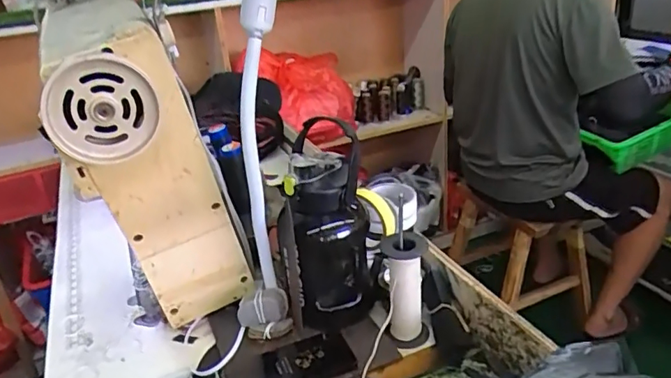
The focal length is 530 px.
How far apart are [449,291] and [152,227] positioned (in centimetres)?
40.7

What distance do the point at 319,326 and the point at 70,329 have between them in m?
0.384

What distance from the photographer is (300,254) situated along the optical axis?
2.320 feet

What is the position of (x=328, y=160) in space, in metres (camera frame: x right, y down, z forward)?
(-0.008, -0.036, 0.681)

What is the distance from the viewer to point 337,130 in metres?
1.731

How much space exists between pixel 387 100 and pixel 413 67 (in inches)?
19.16

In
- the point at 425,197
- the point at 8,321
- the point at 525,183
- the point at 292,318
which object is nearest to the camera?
the point at 292,318

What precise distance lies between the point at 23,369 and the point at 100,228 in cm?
102.6

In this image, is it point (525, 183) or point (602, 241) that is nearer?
point (525, 183)

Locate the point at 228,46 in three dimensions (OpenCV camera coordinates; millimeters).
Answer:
(-335, -446, 1670)

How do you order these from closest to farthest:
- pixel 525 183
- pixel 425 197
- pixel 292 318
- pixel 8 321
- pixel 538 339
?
pixel 538 339, pixel 292 318, pixel 525 183, pixel 8 321, pixel 425 197

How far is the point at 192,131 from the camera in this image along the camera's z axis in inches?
25.31

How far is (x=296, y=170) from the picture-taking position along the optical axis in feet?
2.166

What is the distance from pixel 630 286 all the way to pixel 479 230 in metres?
0.729

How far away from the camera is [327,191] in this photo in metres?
0.666

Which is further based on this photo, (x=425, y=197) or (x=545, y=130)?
(x=425, y=197)

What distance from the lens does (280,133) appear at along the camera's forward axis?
54.57 inches

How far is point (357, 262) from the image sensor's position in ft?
2.504

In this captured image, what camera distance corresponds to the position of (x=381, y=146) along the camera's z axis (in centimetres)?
262.4

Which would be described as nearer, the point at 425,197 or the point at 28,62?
the point at 28,62

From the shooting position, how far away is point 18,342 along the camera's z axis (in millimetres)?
1748

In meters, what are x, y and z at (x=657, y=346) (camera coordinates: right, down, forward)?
(1.033, 0.507, 1.714)

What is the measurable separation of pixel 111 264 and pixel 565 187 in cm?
115.0
